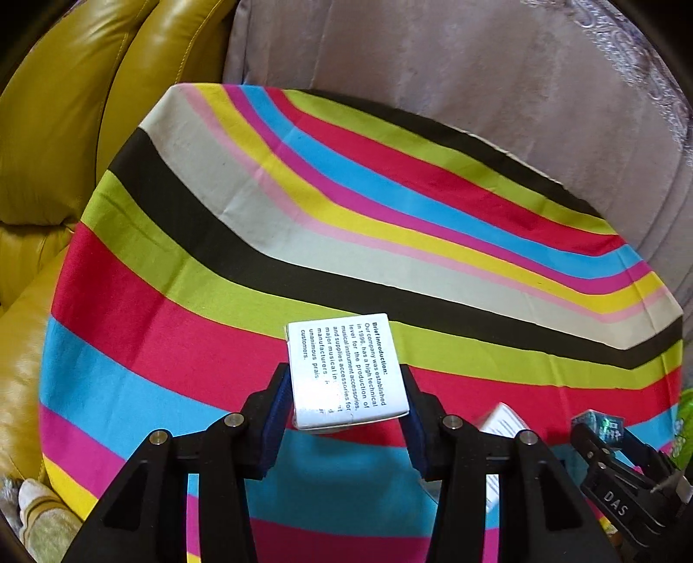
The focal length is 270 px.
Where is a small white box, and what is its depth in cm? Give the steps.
Location: (345, 366)
Edge pixels: (291, 378), (399, 367)
Size in the image = sqrt((399 - 291)^2 + (378 - 367)^2) = 109 px
Physical size: about 3.6 cm
Depth = focal length * physical size / size in the image = 270 * 3.6 / 109 = 8.9 cm
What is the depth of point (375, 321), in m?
0.096
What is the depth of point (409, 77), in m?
0.336
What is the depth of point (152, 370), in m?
0.149
